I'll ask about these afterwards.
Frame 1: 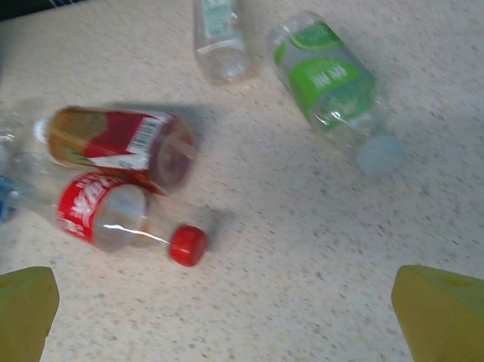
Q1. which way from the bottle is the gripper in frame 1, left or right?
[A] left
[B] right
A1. [A] left

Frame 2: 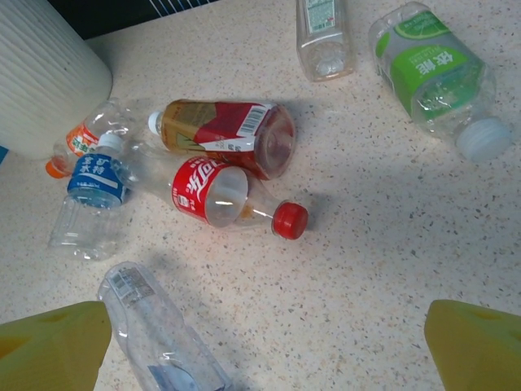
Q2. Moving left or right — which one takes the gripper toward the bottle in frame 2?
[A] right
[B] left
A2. [A] right

